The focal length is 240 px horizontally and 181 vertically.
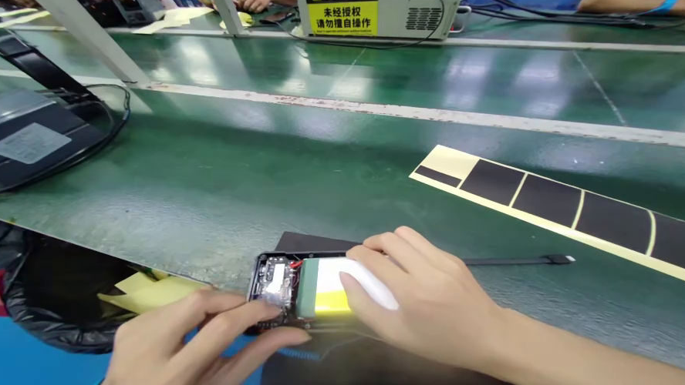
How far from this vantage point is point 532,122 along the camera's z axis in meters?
0.41

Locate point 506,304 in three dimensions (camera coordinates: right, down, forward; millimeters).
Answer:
(152, 137, 242)

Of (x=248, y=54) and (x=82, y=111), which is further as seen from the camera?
(x=248, y=54)

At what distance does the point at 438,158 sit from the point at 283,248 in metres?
0.27

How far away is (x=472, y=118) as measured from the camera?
411 mm

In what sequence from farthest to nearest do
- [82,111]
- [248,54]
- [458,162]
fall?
1. [248,54]
2. [82,111]
3. [458,162]

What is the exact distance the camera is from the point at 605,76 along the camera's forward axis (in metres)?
0.93

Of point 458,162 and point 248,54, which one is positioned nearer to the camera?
point 458,162

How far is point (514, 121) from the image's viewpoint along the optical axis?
0.41 m

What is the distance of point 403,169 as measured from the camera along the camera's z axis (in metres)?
0.34

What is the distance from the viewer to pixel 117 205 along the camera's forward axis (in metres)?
0.34

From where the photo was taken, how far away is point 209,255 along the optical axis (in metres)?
0.28

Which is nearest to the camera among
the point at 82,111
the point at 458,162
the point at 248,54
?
the point at 458,162

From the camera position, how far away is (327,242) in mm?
284

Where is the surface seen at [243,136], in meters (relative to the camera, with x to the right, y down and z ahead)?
(-0.174, -0.132, 0.406)

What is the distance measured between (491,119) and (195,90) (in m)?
0.63

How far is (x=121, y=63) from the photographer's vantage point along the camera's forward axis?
487 millimetres

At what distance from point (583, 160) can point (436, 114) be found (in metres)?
0.23

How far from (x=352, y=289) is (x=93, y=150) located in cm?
54.5

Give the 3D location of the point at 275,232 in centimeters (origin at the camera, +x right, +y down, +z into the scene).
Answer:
(-8.1, 6.2, 29.2)

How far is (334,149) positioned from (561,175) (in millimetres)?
317

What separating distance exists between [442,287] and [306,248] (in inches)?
6.24
